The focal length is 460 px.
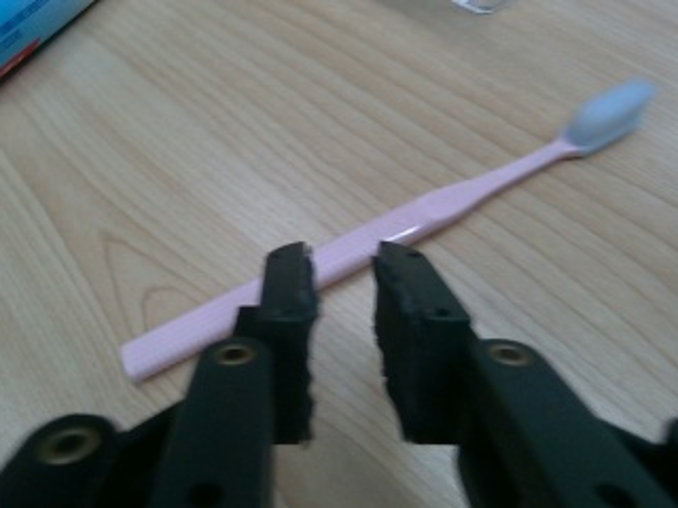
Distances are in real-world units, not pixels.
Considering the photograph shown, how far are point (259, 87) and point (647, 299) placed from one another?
155 mm

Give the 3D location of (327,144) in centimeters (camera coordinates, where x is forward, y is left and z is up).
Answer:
(17.2, 0.5, 4.1)

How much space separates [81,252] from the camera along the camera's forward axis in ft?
0.512

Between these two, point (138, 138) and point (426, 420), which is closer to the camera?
point (426, 420)

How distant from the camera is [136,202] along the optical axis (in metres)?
0.165

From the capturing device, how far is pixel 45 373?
0.136 m

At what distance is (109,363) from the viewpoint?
0.137 meters

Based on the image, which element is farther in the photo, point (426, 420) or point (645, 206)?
point (645, 206)

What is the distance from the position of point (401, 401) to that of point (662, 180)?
0.426 feet

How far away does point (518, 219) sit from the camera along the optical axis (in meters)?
0.153

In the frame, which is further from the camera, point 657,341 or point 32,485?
point 657,341

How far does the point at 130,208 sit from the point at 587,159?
16.2cm

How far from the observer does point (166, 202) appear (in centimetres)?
16.4

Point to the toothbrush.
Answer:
(363, 248)

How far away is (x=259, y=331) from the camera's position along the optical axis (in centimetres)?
7.4

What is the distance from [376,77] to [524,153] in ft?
0.213

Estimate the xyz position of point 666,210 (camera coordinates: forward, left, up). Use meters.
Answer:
(0.152, -0.102, 0.014)

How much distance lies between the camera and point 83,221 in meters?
0.162
